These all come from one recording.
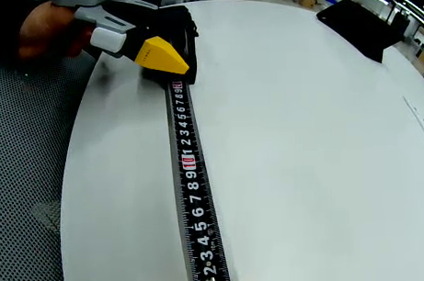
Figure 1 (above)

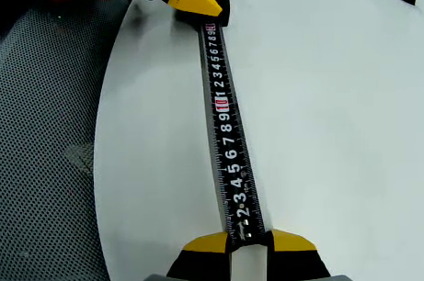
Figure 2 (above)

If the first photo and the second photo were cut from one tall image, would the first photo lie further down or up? up
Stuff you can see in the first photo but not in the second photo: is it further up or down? up
